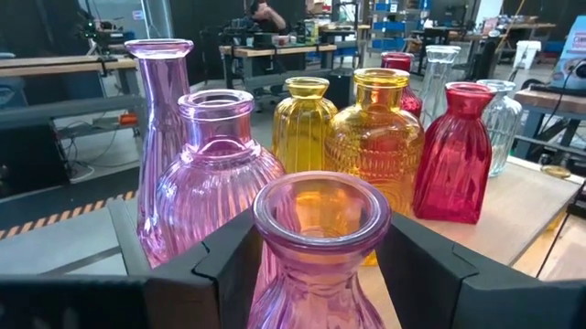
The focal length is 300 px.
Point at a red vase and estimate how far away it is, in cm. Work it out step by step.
Position in the image: (452, 174)
Opposite edges: (443, 219), (471, 82)
Size in pixels = √((471 - 443)² + (219 - 82)²) = 140 px
Real size ≈ 11.5 cm
Depth = focal length · real size / size in pixels = 300 · 11.5 / 140 = 24.6 cm
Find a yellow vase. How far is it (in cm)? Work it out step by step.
Position in the image: (375, 136)
Opposite edges: (329, 130), (422, 146)
Size in pixels = √((422 - 329)² + (146 - 130)²) = 94 px
Real size ≈ 6.1 cm
Depth = focal length · real size / size in pixels = 300 · 6.1 / 94 = 19.5 cm
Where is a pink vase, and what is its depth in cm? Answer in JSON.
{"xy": [314, 298], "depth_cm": 8.1}
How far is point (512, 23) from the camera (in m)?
4.688
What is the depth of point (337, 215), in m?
0.100
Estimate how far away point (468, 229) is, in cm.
24.4
